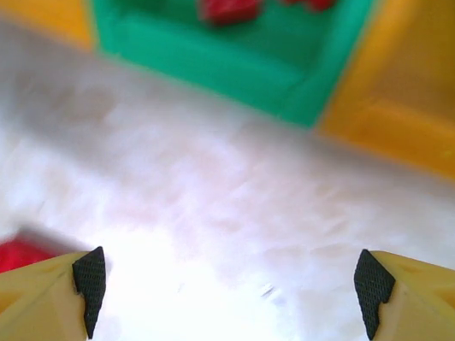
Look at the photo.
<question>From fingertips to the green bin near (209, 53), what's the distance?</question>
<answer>9.8 centimeters</answer>
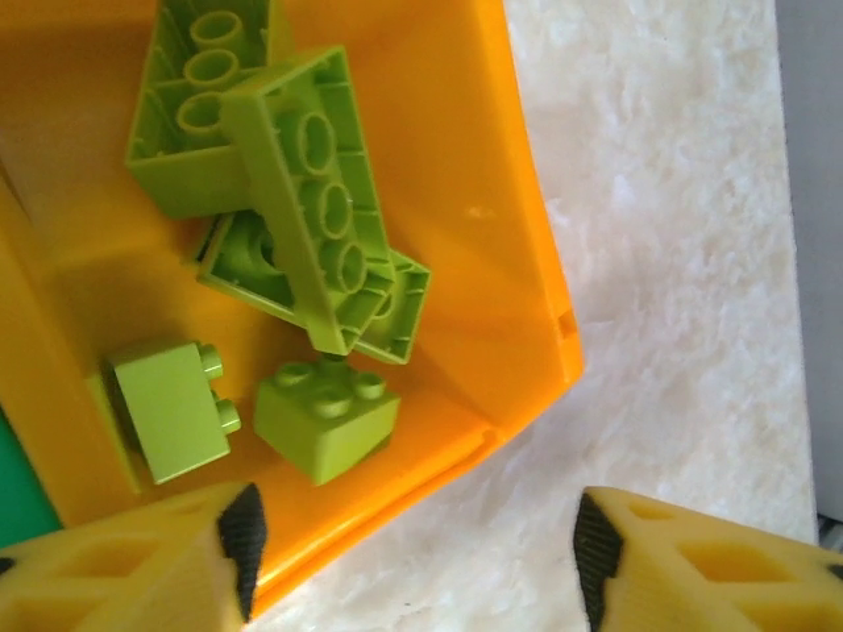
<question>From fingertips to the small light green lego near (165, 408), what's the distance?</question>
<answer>7.1 centimeters</answer>
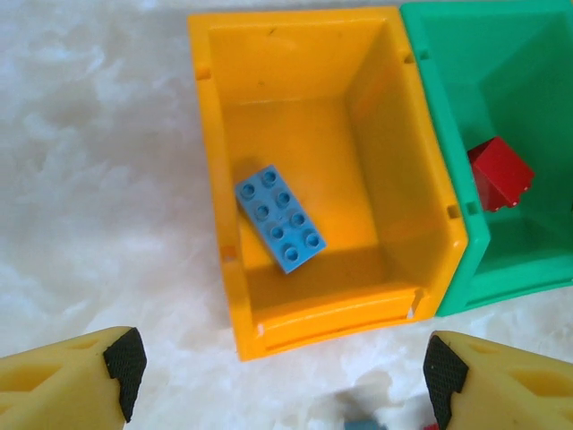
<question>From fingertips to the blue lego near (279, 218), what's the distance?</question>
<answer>13.0 centimeters</answer>
